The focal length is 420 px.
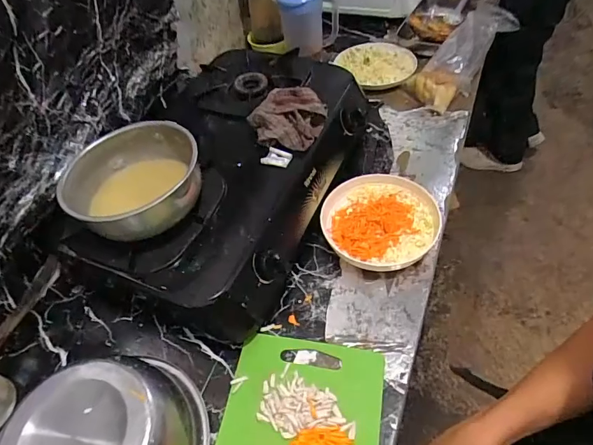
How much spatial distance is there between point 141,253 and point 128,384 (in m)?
0.171

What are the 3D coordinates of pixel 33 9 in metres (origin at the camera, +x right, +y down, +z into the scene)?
(-0.351, -0.284, 0.554)

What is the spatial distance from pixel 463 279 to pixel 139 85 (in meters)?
1.204

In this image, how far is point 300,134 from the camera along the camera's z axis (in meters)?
0.691

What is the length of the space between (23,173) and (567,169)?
184.1 cm

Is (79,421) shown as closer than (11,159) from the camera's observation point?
Yes

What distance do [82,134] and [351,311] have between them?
501 millimetres

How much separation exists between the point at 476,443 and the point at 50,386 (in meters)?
0.468

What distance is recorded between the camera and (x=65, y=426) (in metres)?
0.470

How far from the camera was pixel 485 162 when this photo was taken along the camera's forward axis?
1.734 m

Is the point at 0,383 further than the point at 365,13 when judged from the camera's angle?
No

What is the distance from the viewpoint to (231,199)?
2.151 ft

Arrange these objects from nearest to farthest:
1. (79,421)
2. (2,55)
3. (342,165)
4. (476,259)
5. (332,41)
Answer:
(79,421) < (2,55) < (342,165) < (332,41) < (476,259)

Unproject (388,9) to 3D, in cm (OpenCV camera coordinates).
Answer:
(23.5, -54.1, 106.8)

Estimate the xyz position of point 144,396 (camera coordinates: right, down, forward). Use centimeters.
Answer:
(-17.7, 20.2, 48.4)

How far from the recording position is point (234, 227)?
636 millimetres

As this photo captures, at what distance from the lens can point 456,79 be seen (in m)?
0.859

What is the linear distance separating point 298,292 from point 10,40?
1.708ft

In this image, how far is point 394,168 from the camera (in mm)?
800

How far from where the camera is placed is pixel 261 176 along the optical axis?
0.683 m

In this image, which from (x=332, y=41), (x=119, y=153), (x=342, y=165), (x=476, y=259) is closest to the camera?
(x=119, y=153)

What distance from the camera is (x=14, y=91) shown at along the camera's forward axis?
0.553 m
